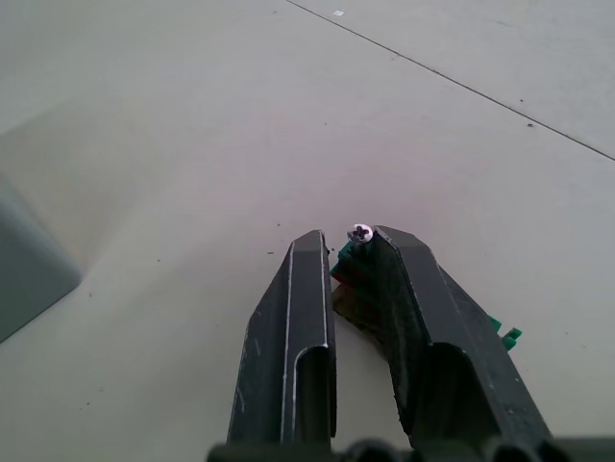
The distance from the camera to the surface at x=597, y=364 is 9.5 cm.
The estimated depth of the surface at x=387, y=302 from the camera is 8.0 cm.
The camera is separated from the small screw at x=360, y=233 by 9.6 cm.
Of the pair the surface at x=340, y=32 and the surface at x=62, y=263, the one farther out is the surface at x=340, y=32.
